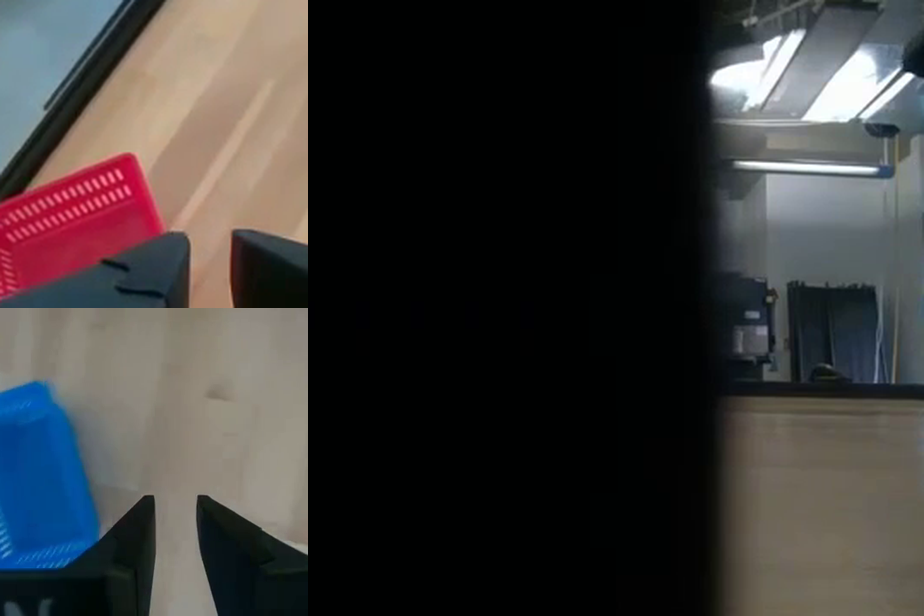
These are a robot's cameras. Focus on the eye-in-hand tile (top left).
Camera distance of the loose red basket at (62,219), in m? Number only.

0.49

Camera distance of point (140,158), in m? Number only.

0.53

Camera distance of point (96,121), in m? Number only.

0.56

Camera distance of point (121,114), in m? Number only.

0.56

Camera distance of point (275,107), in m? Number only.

0.53

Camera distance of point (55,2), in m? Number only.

1.84

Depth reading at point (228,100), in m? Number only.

0.54

